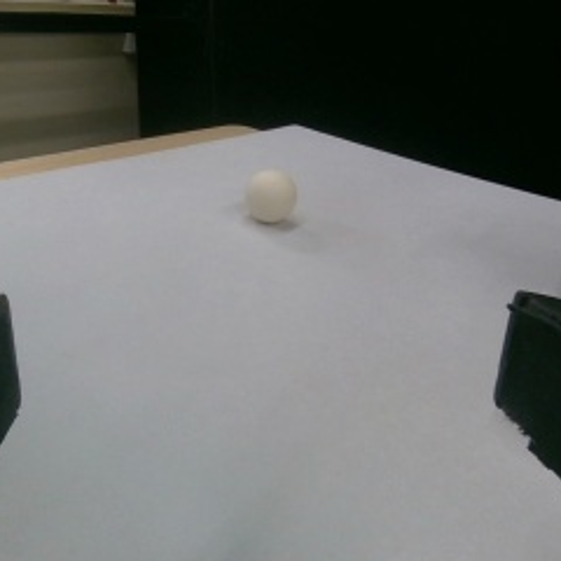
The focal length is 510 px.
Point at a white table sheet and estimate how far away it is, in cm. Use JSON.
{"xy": [262, 421], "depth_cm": 21.5}
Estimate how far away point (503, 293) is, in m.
0.33
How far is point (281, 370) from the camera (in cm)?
24.5
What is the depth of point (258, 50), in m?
1.20
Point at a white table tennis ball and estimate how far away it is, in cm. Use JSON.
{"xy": [272, 192], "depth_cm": 37.1}
